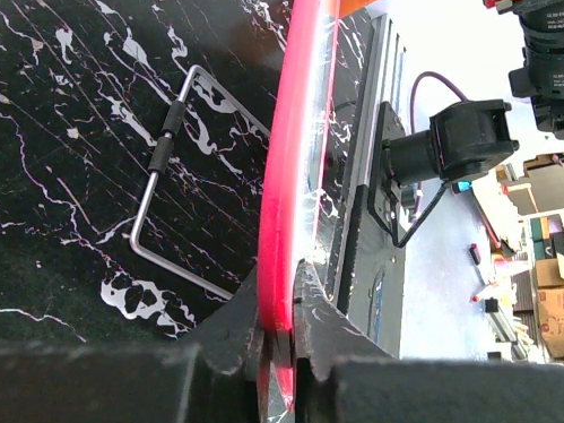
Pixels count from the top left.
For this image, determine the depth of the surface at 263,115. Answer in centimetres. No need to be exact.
Approximately 39 centimetres.
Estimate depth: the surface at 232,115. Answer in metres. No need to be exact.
Depth: 0.36 metres.
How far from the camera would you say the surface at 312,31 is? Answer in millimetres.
98 millimetres from the camera.
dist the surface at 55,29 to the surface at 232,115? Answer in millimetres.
approx 142 millimetres
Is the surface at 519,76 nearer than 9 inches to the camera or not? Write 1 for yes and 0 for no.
0
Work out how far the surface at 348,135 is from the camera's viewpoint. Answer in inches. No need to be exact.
It's 21 inches away.
